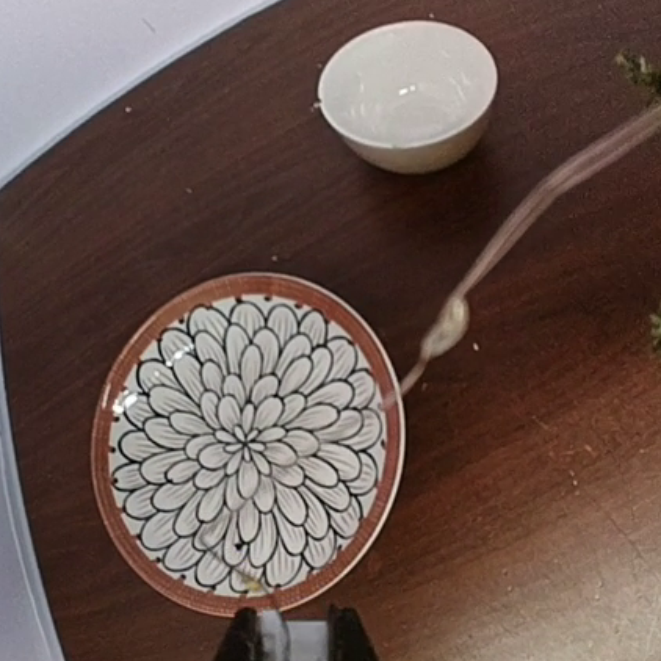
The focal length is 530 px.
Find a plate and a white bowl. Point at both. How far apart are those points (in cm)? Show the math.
Plate: pixel (249, 433), depth ≈ 32.6 cm
White bowl: pixel (406, 91), depth ≈ 34.3 cm
Gap in the image plane ≈ 26.4 cm
Depth gap = 34.3 − 32.6 = 1.7 cm
Distance = √(gap in the image plane² + depth gap²) = √(26.4² + 1.7²) = 26.5 cm
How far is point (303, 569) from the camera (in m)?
0.279
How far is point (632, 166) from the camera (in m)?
0.291
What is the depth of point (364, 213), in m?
0.352
